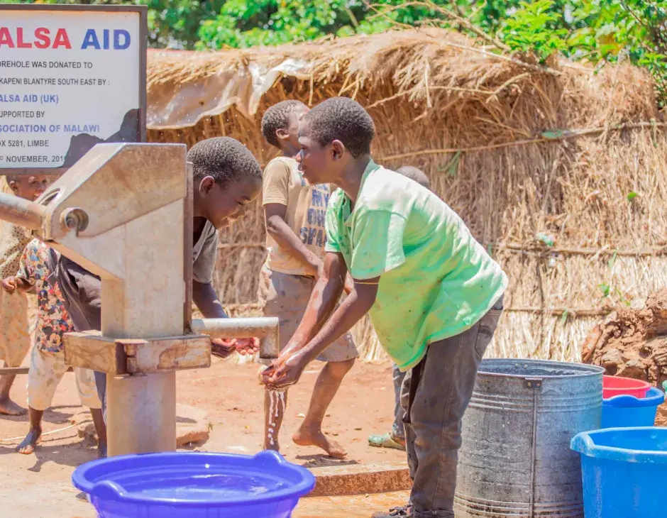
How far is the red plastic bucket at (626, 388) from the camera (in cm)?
423.0
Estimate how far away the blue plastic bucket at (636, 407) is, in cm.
389.5
